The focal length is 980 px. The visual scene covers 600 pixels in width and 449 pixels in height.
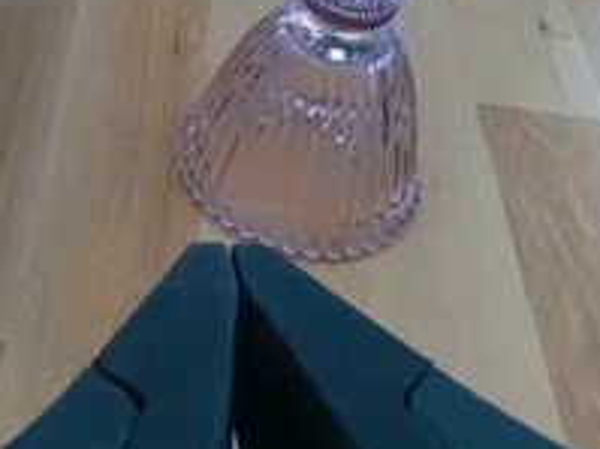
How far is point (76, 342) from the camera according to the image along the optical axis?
0.240m

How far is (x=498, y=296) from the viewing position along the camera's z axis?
0.285m

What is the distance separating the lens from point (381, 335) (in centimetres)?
8.5

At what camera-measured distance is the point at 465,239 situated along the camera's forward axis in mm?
296

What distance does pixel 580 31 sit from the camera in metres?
0.388

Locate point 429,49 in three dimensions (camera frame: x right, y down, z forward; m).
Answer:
(0.045, -0.063, 0.359)

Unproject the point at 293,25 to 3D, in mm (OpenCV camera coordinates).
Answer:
(-2, -53, 260)

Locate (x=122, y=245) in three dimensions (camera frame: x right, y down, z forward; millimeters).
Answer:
(-49, 6, 263)

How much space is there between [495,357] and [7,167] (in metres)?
0.143

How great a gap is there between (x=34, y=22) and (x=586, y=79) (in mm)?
198

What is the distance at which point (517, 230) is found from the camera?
305 millimetres

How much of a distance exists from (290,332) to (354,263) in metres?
0.196

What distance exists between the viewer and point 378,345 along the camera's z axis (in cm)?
8.3

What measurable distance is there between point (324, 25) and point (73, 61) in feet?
0.324

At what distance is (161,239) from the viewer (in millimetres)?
268

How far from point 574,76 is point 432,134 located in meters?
0.073

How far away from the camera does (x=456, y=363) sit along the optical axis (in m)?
0.265
